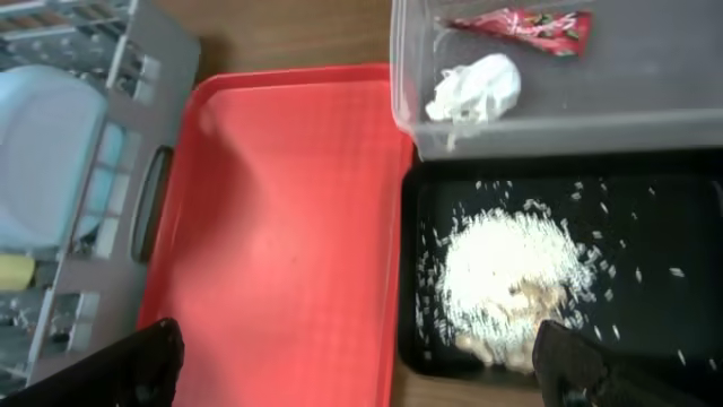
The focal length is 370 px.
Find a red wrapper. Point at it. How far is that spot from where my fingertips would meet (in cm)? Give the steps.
Where the fingertips would meet: at (357, 337), depth ≈ 9.5 cm
Red wrapper: at (520, 26), depth ≈ 36.2 cm
Forward = object depth - fingertip depth = 36.2 - 9.5 = 26.7 cm
Right of the fingertips ≈ 16.2 cm
Down from the fingertips ≈ -21.0 cm
Total distance = √(forward² + right² + down²) = √(26.7² + 16.2² + (-21.0)²) = 37.6 cm
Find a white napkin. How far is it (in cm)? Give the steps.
Position in the image: (475, 87)
Opposite edges: (425, 110), (520, 77)
Span in pixels = √((520 - 425)² + (110 - 77)²) = 101 px
Actual span ≈ 9.1 cm
Depth = focal length · actual span / span in pixels = 370 · 9.1 / 101 = 33.3 cm
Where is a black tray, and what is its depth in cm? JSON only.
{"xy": [668, 226], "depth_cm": 30.1}
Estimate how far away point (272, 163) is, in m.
0.43
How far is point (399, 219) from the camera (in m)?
0.33
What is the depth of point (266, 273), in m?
0.40
